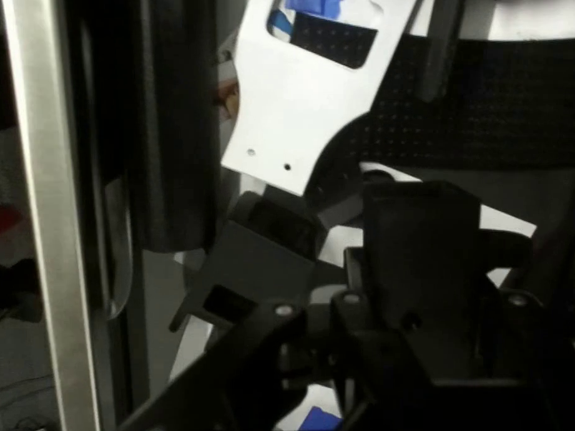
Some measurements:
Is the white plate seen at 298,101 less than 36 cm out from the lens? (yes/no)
Yes
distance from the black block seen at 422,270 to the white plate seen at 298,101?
11.2 cm
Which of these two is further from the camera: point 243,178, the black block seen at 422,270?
Point 243,178
